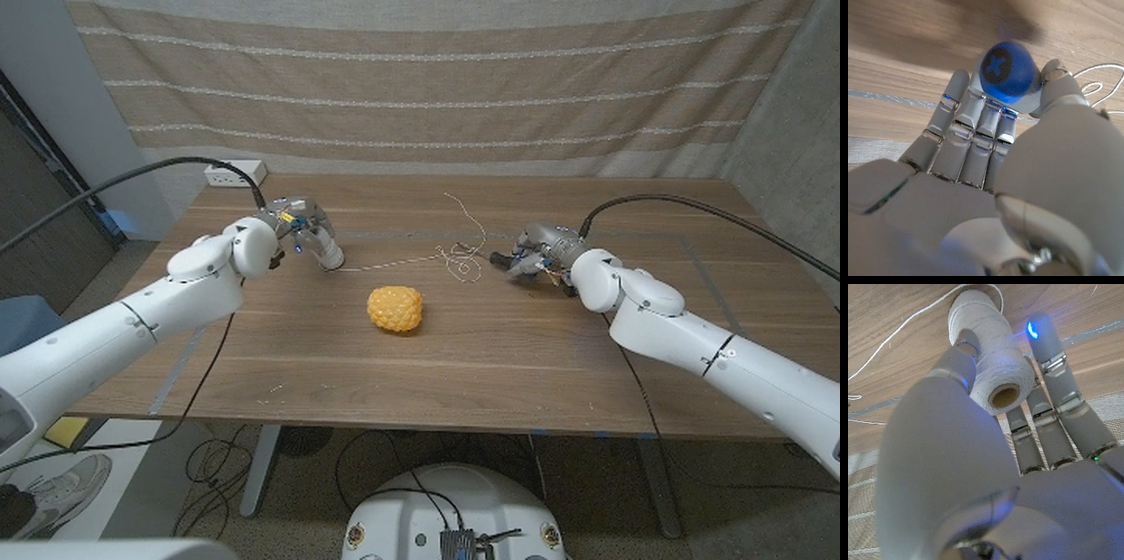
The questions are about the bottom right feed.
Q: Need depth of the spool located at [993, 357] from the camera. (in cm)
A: roughly 11.7 cm
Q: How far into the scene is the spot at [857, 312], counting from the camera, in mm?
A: roughly 163 mm
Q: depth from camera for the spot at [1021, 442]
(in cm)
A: roughly 14.0 cm
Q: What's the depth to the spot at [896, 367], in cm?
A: roughly 24.0 cm
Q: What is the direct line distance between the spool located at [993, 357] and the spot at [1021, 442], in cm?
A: roughly 6.5 cm
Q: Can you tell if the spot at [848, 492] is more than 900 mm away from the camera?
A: nope
